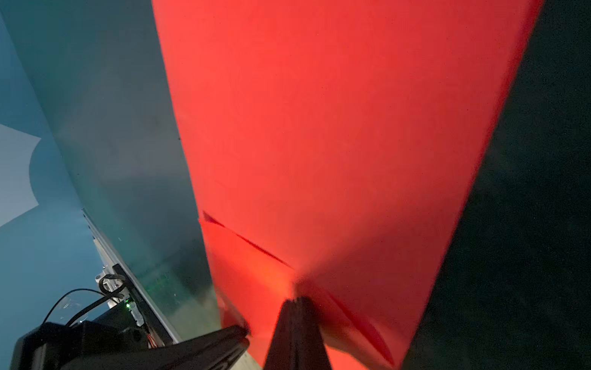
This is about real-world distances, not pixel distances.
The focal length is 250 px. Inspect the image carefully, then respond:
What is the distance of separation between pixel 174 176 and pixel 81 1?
105mm

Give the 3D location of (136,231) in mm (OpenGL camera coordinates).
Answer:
(-153, -41, -244)

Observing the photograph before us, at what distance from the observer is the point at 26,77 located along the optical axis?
0.433m

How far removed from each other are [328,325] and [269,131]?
0.063m

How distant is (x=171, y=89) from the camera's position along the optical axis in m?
0.098

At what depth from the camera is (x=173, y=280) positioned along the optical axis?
0.685 feet

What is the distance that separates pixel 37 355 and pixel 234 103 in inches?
6.19

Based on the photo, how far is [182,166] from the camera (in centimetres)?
12.0

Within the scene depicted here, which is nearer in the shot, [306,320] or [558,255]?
[558,255]

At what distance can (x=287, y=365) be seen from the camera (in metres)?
0.068

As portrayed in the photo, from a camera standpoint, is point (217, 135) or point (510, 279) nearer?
point (510, 279)

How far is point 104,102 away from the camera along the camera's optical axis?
0.167 metres

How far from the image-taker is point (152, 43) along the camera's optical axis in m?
0.096

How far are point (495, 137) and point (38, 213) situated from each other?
0.744 meters

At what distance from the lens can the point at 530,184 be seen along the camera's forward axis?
0.041 metres

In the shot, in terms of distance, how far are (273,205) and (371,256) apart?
3.4 centimetres

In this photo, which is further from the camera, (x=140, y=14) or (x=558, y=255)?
(x=140, y=14)

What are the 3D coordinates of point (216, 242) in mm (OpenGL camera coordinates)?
(-39, -26, -125)

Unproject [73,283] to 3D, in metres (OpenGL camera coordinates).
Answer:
(-0.537, -0.220, -0.616)

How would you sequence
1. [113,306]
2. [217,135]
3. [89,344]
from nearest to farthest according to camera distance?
[217,135], [89,344], [113,306]

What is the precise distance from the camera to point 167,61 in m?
0.090

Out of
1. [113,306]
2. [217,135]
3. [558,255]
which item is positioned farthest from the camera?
[113,306]

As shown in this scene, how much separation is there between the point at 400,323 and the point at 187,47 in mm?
97
